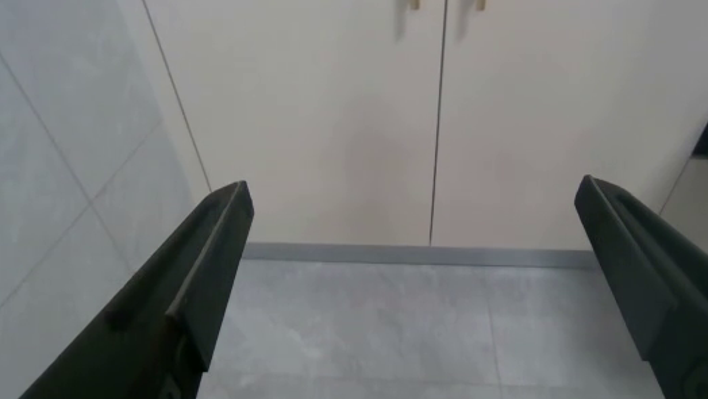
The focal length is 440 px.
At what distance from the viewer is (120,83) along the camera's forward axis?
634 millimetres

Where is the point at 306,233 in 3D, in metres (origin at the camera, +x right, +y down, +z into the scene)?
(-0.095, 0.068, 0.897)

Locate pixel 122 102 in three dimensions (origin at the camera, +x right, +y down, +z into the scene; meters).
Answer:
(-0.322, -0.136, 0.638)

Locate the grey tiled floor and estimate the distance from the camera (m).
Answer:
[399,330], 0.883 m

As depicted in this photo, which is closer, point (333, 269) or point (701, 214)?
point (701, 214)

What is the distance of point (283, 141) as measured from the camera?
0.752 meters

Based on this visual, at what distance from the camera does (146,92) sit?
695 millimetres

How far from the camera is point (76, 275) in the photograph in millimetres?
553

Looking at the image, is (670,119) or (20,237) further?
(670,119)

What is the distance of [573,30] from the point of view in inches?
22.52

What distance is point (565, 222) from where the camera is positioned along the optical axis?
0.801m

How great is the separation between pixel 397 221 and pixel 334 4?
16.15 inches

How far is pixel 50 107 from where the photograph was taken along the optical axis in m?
0.513

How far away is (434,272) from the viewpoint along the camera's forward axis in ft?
3.268

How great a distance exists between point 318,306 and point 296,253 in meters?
0.147

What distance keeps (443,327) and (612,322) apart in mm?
340

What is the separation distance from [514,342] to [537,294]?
140mm

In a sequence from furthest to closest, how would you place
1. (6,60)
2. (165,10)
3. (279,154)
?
(279,154)
(165,10)
(6,60)
